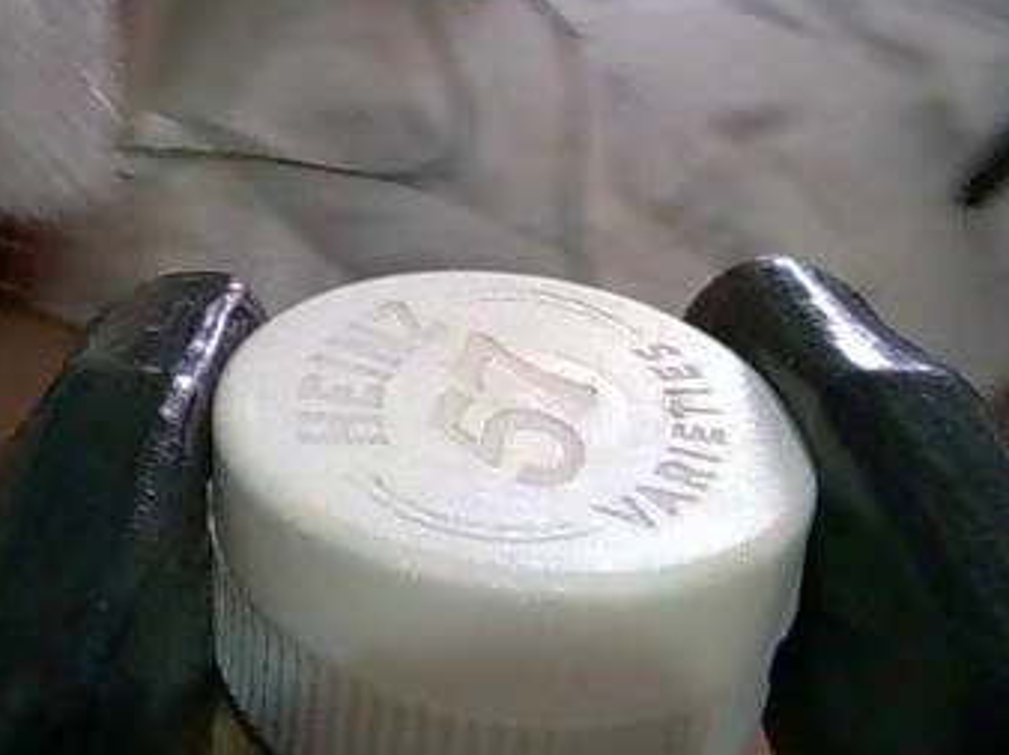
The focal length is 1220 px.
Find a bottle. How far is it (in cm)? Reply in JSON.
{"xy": [514, 505], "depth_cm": 6.8}
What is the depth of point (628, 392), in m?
0.080
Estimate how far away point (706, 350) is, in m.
0.085
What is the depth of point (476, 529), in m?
0.066
